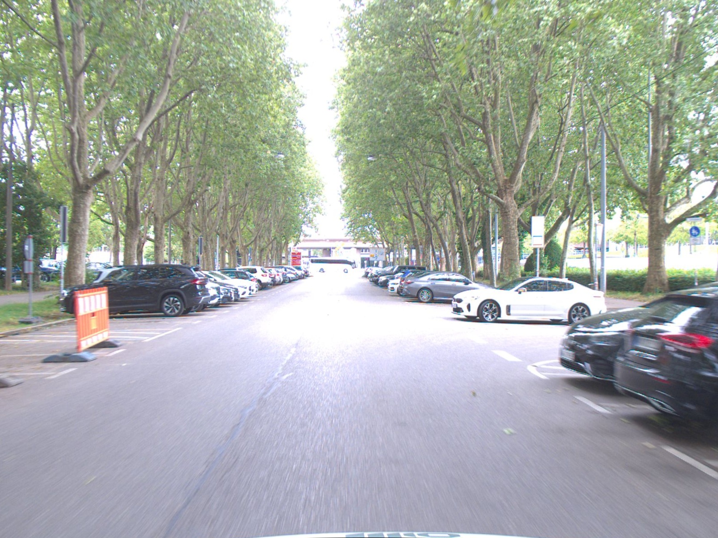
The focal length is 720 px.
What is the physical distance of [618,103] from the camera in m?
40.2

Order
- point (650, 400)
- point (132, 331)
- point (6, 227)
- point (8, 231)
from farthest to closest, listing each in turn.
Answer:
point (8, 231) > point (6, 227) > point (132, 331) > point (650, 400)

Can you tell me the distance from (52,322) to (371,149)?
27324 millimetres

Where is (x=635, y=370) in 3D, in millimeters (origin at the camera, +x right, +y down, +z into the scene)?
(2824, 992, 7391)

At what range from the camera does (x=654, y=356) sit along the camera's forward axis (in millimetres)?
7192

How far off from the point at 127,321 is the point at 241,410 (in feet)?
52.5

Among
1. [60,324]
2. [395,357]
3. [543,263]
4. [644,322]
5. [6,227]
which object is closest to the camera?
[644,322]

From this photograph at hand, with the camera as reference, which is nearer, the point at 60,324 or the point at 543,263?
the point at 60,324

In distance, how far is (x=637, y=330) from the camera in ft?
24.8

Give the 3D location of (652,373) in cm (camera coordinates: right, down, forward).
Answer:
(282, 96, 694)

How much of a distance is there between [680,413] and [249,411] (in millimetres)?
4270

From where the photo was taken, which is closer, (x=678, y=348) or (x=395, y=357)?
(x=678, y=348)

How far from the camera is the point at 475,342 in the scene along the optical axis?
1529 cm

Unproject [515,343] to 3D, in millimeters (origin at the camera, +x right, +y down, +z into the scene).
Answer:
(3367, 1533, 15544)

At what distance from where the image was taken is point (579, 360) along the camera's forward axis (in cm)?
957

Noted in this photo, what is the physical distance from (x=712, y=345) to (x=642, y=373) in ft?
2.73

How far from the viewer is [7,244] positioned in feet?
126

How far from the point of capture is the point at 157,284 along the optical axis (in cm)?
2333

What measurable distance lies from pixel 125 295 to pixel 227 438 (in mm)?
17837

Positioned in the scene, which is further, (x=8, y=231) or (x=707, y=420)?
(x=8, y=231)

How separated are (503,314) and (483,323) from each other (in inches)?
35.7

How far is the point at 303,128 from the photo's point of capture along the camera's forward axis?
6330 centimetres

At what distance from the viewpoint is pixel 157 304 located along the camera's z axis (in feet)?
76.7
